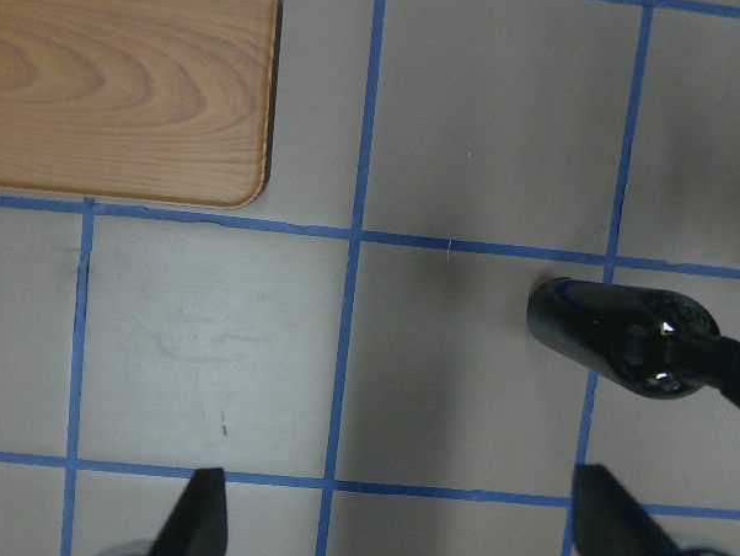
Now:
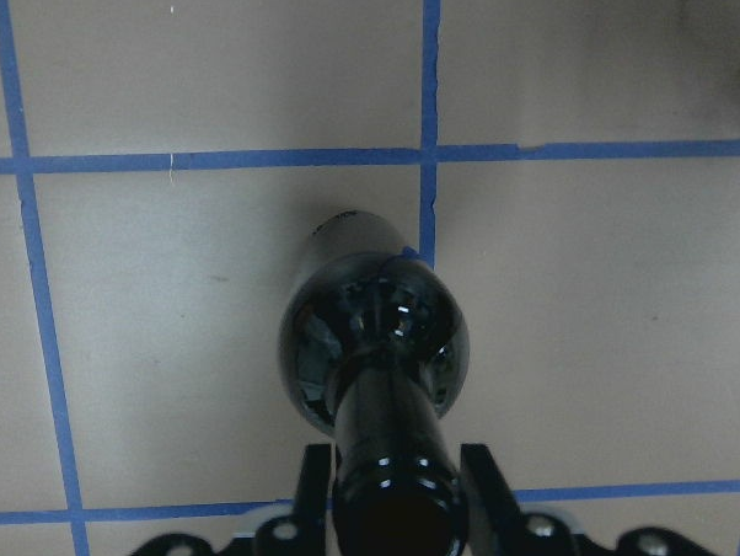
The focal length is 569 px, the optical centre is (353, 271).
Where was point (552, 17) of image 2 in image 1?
[694, 188]
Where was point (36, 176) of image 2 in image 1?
[362, 243]
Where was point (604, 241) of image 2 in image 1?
hidden
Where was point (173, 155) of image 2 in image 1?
[452, 241]
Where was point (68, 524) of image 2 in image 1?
[321, 491]
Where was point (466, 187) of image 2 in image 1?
[631, 284]
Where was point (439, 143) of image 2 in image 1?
[618, 254]
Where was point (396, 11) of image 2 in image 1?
[602, 173]
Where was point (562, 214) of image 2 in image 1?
hidden
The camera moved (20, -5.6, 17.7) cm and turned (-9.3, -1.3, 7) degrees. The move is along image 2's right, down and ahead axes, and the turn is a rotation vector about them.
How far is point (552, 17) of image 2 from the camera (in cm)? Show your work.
Same point in image 1: (694, 188)
Lens distortion: small
Corrected for the turn = (694, 188) rotated by (9.3, 1.3, -7) degrees = (708, 44)
Parallax in x = 708 - 552 = 156 px
Pixels from centre = 708 - 353 = 355 px
Depth = (focal length × move right - pixels from centre × move ahead) / parallax = (569 × 20 - 355 × 17.7) / 156 = (11380 - 6283.5) / 156 = 5096.5 / 156 = 32.7 cm
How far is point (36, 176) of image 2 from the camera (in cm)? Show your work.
Same point in image 1: (362, 243)
Lens distortion: small
Corrected for the turn = (362, 243) rotated by (9.3, 1.3, -7) degrees = (366, 147)
Parallax in x = 366 - 36 = 330 px
Pixels from centre = 366 - 353 = 13 px
Depth = (focal length × move right - pixels from centre × move ahead) / parallax = (569 × 20 - 13 × 17.7) / 330 = (11380 - 230.1) / 330 = 11149.9 / 330 = 33.8 cm
